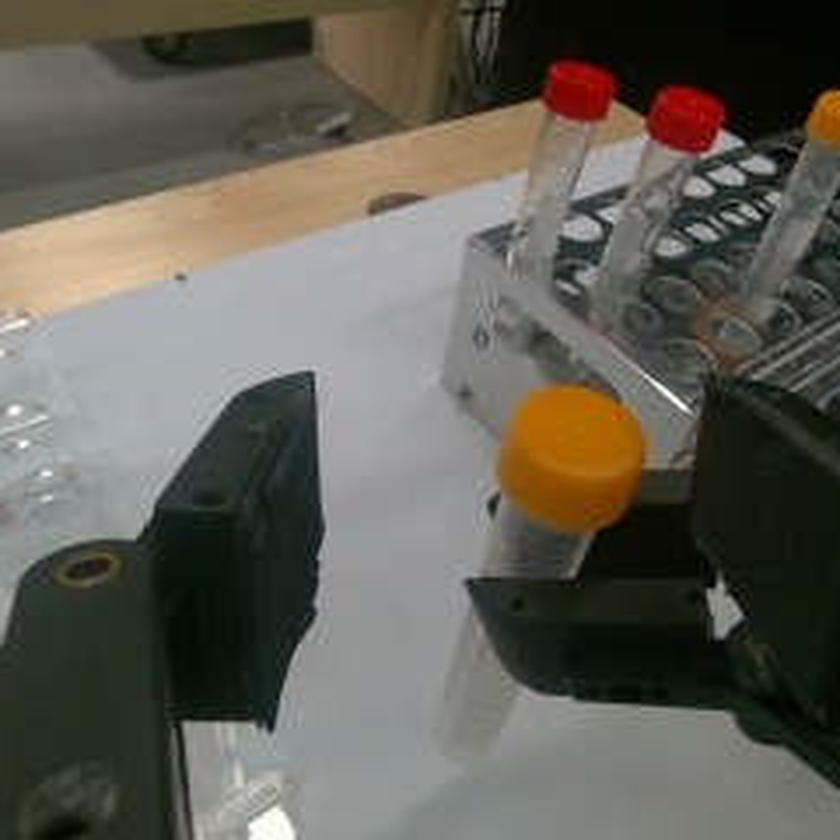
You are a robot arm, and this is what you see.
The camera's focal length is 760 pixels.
Grasp planning: width of the red screw cap at x=575, y=82?
about 0.7 inches
Compare the depth of the orange cap at x=572, y=460 and the red screw cap at x=575, y=82; which is closer to the camera?
the orange cap
gripper aperture needed for the orange cap at x=572, y=460?
about 0.8 inches
